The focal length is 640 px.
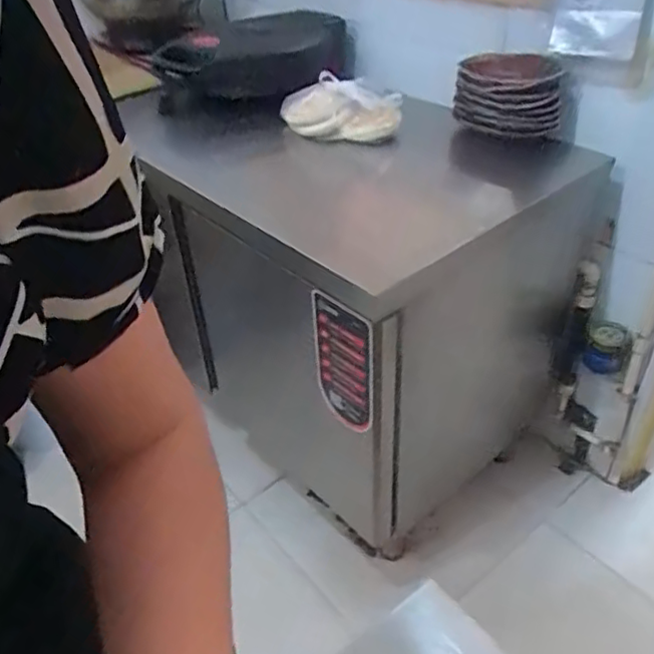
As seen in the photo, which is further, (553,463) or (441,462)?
(441,462)

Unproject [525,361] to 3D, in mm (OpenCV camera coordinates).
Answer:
(479, 84, 1541)

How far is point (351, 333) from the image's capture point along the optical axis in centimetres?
98.2

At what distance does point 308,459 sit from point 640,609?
1139mm

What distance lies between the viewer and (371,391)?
1021 millimetres

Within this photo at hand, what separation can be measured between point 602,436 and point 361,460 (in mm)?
665

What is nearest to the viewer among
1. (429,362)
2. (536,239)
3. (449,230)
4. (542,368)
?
(449,230)

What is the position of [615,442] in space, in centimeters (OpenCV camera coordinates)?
(65.9, 26.5, 145.6)

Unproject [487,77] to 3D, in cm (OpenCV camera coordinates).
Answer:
(29.1, -45.0, 115.2)

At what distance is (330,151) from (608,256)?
0.602 metres

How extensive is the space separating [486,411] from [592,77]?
840mm

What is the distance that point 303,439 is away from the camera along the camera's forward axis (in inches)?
48.11

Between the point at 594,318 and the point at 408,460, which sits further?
the point at 408,460

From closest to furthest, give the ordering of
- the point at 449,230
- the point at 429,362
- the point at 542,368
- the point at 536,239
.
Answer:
the point at 449,230 → the point at 536,239 → the point at 542,368 → the point at 429,362

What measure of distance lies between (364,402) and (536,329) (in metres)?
0.607

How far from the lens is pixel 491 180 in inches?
44.82

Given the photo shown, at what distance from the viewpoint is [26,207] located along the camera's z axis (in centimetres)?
21.5

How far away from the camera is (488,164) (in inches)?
46.23

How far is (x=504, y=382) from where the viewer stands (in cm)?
160.0

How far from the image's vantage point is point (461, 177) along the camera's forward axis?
1.266m

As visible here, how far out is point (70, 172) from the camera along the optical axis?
8.76 inches

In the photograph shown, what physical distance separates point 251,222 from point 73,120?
82.1 cm
